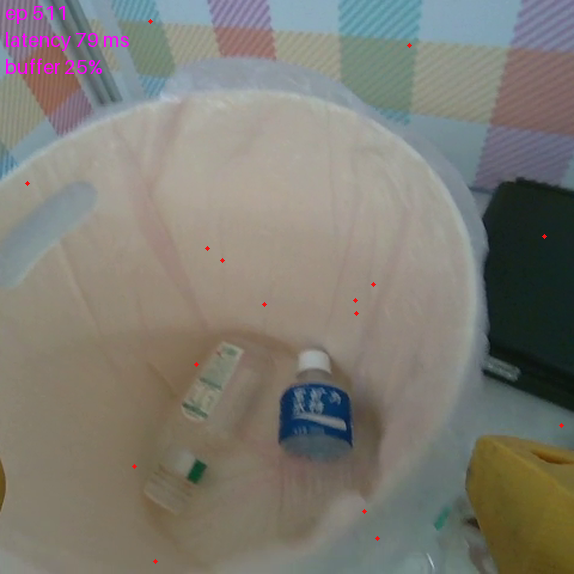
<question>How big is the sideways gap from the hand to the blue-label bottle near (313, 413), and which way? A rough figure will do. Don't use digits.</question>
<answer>right by seven centimetres</answer>
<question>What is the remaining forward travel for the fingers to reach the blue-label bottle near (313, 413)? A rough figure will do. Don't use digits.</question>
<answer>twenty-four centimetres</answer>
